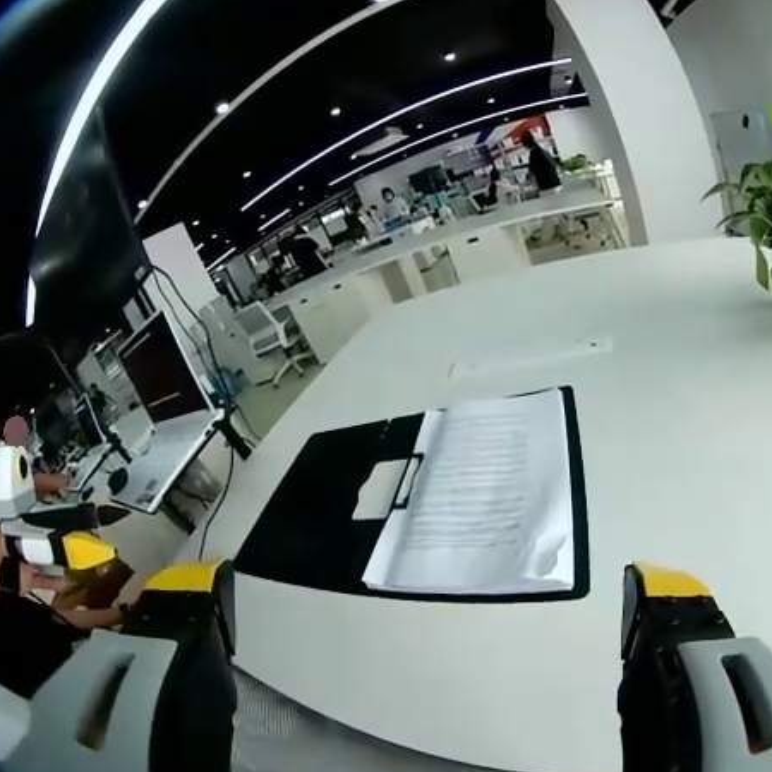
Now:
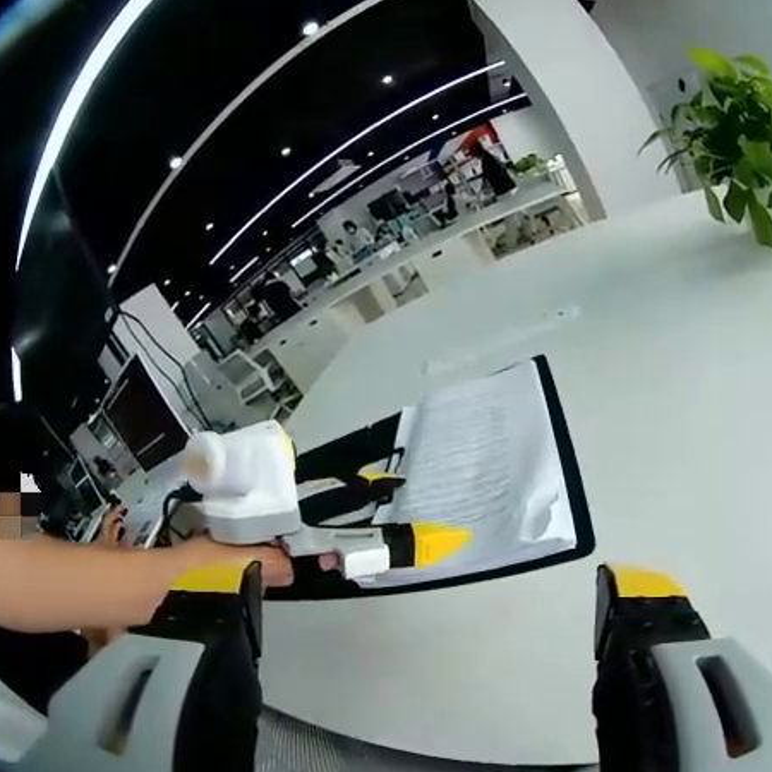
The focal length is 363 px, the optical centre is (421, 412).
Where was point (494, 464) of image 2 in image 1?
[510, 492]
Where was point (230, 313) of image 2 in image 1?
[254, 260]
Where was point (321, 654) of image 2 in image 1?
[323, 643]
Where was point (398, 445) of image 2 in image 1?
[418, 450]
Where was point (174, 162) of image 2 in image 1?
[220, 107]
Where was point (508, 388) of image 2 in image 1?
[532, 414]
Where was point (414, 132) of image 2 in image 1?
[467, 113]
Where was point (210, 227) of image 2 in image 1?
[247, 175]
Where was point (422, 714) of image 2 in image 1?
[414, 713]
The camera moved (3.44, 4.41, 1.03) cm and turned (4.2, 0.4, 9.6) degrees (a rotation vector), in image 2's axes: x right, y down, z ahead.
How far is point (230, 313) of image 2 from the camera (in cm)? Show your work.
Match in image 1: (254, 260)
Lens distortion: too large to triangulate
Depth by eye ~ 484.3 cm
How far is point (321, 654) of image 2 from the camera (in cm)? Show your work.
Match in image 1: (323, 643)
Lens distortion: too large to triangulate
Depth by eye ~ 28.1 cm
